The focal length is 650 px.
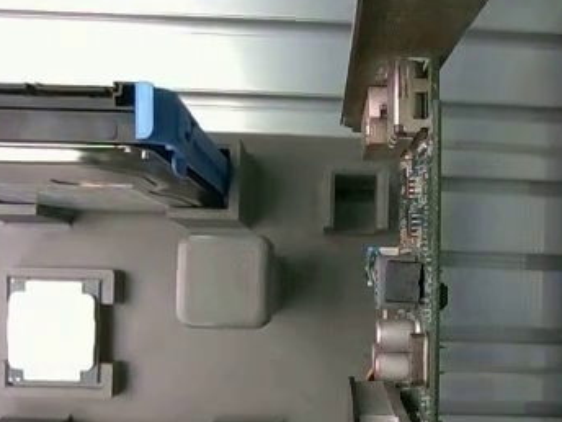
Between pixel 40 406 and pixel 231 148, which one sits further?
pixel 40 406

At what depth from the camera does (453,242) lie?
0.337 m

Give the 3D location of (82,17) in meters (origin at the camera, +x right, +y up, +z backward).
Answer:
(-0.105, 0.102, -0.369)

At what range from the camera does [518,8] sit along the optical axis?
0.346 metres

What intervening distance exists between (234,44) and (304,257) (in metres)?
0.119

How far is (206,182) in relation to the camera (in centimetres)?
27.0

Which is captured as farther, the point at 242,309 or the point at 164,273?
the point at 164,273

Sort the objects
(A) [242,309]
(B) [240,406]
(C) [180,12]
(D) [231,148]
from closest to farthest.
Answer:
1. (A) [242,309]
2. (D) [231,148]
3. (B) [240,406]
4. (C) [180,12]

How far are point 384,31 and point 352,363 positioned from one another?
0.232 meters

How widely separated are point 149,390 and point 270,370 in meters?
0.064

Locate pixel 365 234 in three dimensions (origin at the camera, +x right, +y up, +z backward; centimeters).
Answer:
(4.4, -1.2, -33.1)

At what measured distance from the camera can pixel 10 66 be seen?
36.9 cm

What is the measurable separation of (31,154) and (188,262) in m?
0.056

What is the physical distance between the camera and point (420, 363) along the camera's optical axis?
0.135 m

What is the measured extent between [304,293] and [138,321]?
0.289ft

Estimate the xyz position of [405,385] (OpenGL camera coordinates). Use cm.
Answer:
(2.8, -4.0, -14.2)

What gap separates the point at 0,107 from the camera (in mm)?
201

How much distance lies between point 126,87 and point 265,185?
152 mm

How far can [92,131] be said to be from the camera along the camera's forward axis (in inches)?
7.75

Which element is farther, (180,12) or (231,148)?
(180,12)

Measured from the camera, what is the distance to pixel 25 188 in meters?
0.262

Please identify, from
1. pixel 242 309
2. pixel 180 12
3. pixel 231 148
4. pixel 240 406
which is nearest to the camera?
pixel 242 309

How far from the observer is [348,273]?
0.335 m
